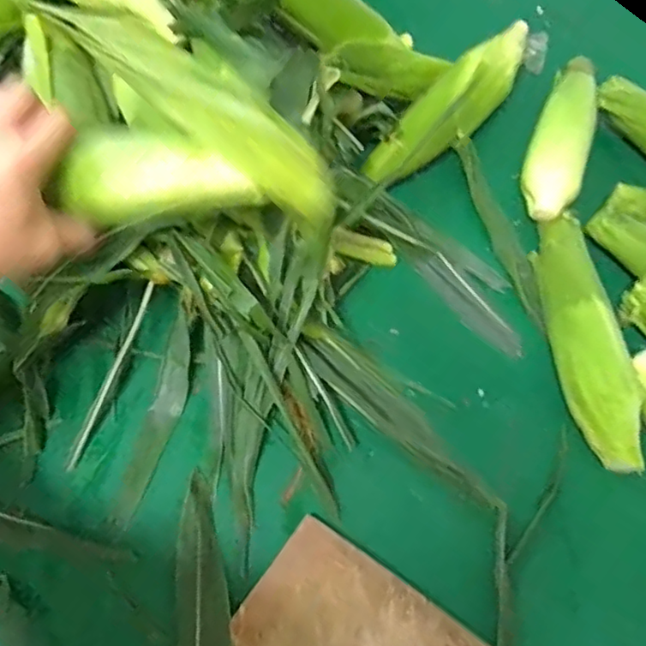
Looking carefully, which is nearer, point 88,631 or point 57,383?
point 88,631

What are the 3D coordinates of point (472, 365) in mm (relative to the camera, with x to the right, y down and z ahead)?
(137, 39, 549)

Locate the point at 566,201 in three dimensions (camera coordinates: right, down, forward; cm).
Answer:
(23.6, -11.7, 57.9)

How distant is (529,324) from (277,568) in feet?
1.025

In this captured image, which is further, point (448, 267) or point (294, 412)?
point (448, 267)

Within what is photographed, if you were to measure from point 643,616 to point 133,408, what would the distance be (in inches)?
17.35

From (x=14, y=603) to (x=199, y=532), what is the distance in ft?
0.481

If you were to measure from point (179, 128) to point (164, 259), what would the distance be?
4.99 inches

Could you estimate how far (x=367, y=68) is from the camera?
589mm

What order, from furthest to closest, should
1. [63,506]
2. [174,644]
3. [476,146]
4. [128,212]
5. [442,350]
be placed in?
[476,146] > [442,350] > [63,506] > [174,644] > [128,212]

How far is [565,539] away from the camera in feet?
1.586

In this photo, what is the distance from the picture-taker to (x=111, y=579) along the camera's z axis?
0.467 meters

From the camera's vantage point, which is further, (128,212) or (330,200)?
(330,200)

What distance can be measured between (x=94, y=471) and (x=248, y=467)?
0.423ft

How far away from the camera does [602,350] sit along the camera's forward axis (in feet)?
1.631

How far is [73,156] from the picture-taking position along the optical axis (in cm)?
39.6

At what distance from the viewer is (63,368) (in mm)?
532

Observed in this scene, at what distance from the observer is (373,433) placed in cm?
51.9

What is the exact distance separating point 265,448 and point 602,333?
0.300m

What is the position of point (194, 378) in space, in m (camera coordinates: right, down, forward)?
(-0.113, 0.049, 0.526)

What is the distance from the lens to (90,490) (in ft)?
1.620

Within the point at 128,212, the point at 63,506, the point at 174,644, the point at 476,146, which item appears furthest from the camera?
the point at 476,146

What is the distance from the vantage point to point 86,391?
52.9 cm
